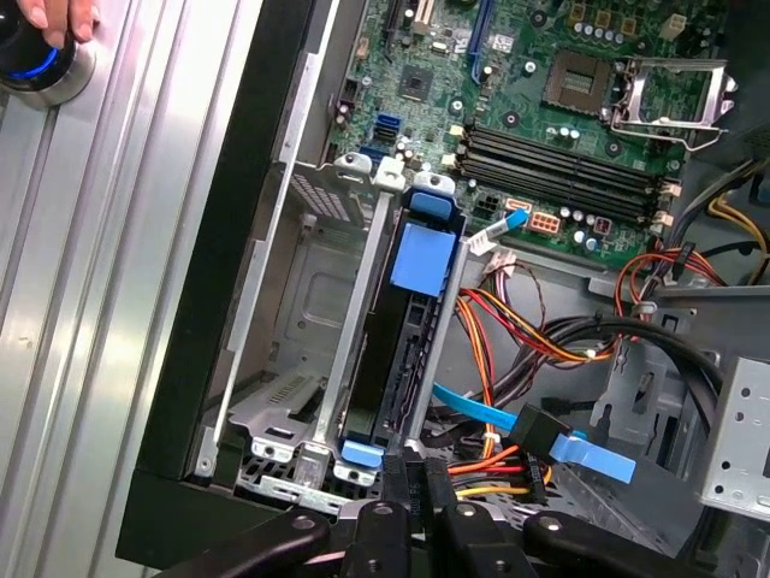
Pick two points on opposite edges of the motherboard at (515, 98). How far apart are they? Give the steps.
True span ≈ 23.6 cm
Edges: (351, 60), (686, 139)
Apparent span = √((686 − 351)² + (139 − 60)²) = 344 px
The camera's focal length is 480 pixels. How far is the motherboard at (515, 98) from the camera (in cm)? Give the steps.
Depth = focal length × true span ÷ apparent span = 480 × 23.6 ÷ 344 = 32.9 cm
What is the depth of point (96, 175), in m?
0.358
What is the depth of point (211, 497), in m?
0.179
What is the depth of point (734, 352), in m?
0.236
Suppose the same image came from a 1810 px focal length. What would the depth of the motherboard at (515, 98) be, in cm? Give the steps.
Depth = focal length × true span ÷ apparent span = 1810 × 23.6 ÷ 344 = 124.2 cm
